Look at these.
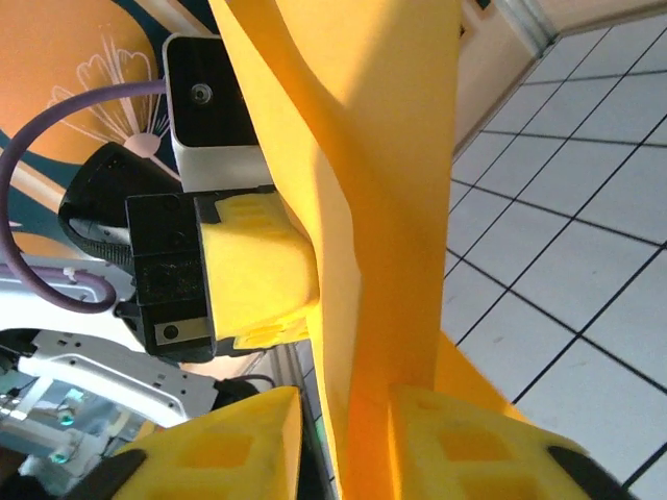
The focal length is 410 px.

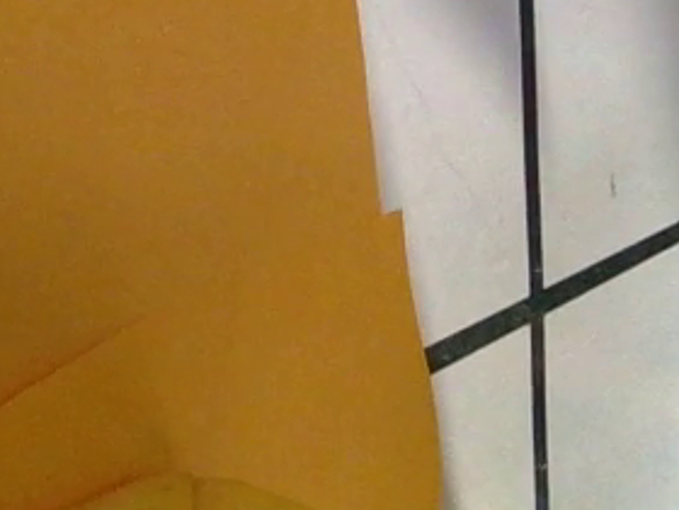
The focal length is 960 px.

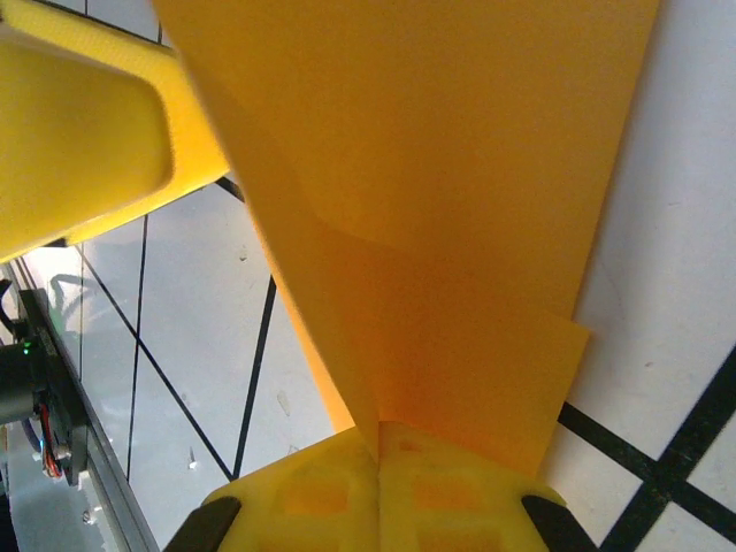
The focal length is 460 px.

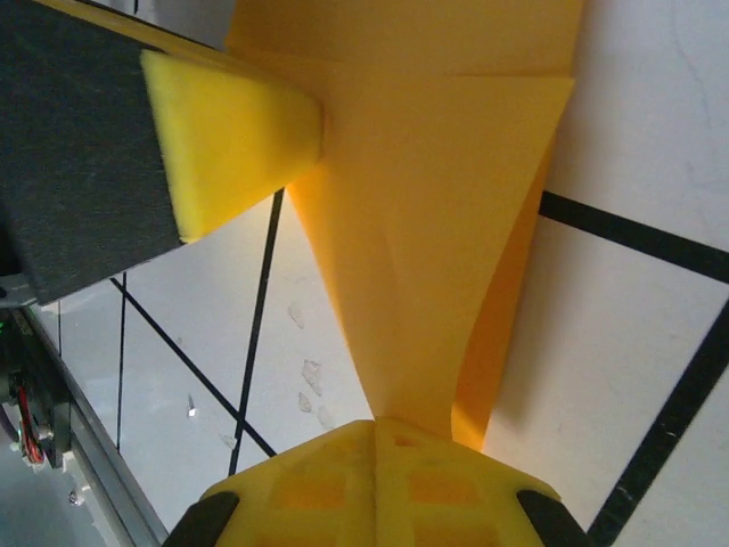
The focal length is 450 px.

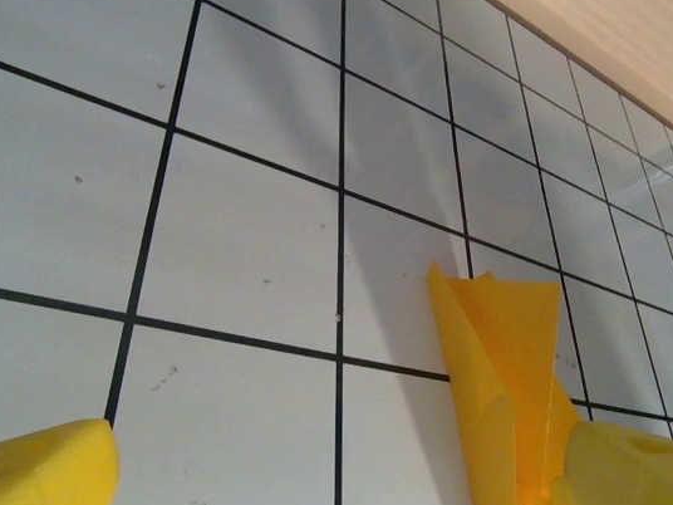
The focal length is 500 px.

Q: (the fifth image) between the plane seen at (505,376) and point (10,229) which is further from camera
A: The plane seen at (505,376).
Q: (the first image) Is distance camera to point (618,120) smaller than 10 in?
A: No.
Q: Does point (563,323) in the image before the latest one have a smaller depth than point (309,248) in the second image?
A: Yes.
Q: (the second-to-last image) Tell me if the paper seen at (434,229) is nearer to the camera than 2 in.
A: No.
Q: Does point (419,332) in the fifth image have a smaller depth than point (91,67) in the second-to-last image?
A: No.
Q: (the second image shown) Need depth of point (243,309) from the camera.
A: 3.9 in.
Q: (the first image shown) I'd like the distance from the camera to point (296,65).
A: 3.1 in.
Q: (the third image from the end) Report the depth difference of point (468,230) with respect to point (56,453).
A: -10.3 in.
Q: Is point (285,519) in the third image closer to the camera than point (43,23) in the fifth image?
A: Yes.
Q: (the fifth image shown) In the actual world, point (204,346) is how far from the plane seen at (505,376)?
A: 6.4 in.
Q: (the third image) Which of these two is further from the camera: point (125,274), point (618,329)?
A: Point (125,274).
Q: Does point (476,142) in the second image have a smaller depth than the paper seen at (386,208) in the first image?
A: No.
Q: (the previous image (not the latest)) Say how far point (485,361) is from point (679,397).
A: 1.2 in.
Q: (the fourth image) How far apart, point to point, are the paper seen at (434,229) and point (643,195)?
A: 1.4 in.
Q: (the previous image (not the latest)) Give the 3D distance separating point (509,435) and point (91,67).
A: 3.9 in.
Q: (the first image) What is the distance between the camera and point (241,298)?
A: 4.4 in.
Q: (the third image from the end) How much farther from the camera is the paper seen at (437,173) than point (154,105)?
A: 0.8 in.
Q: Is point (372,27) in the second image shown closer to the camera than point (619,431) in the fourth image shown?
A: No.
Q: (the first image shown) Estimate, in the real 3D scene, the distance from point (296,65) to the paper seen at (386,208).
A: 1.3 in.
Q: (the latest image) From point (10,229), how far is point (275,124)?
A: 5.8 in.
